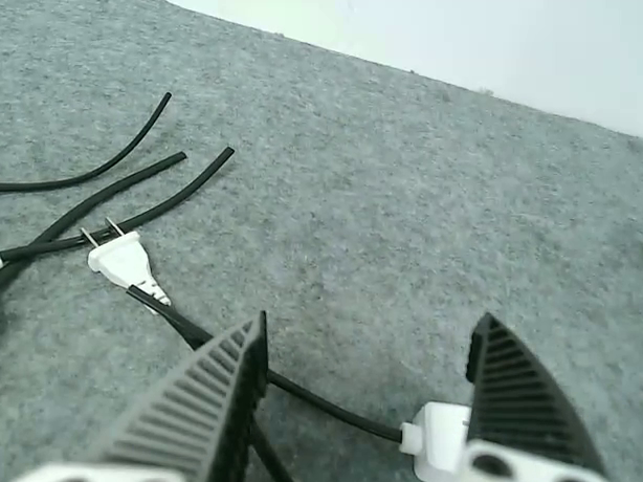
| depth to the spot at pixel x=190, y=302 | 7.5 inches |
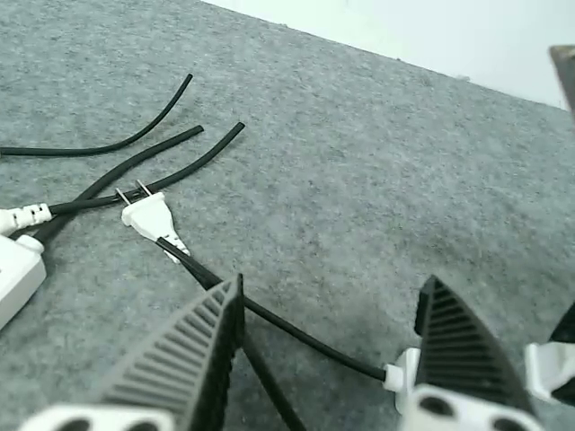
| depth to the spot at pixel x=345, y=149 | 10.2 inches |
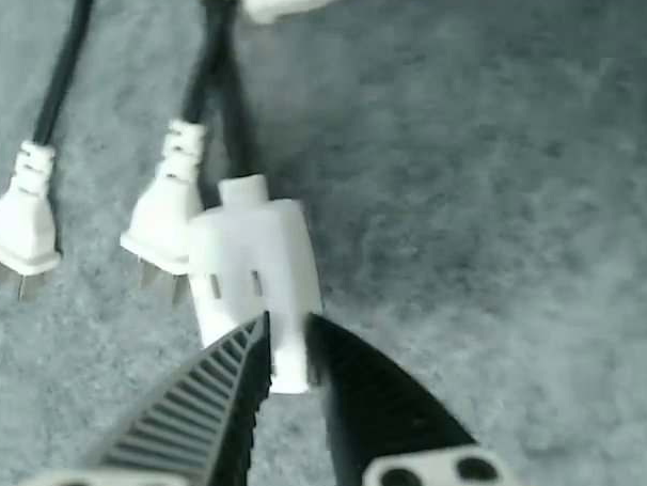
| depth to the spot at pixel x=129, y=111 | 5.7 inches |
